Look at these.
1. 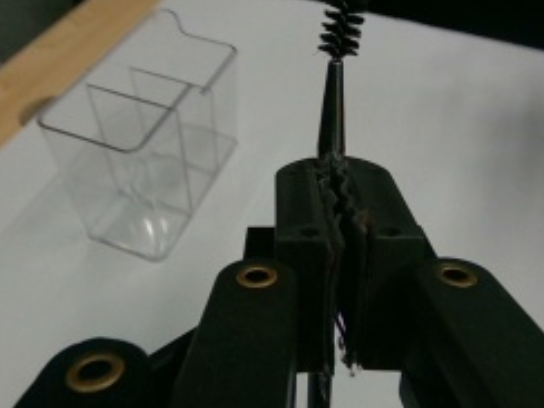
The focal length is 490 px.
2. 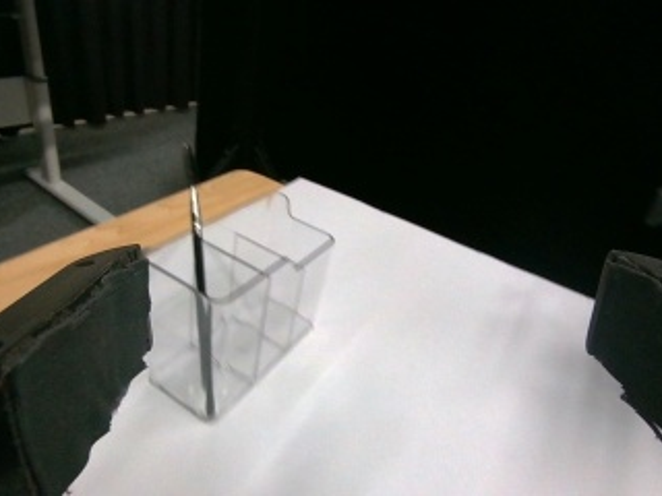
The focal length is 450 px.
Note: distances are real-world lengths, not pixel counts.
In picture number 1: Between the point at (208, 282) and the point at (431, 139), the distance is 0.222 m.
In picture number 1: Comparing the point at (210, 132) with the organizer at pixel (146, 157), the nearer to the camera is the organizer at pixel (146, 157).
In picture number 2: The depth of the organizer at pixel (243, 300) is 0.243 m.
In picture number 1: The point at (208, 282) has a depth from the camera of 0.311 m.
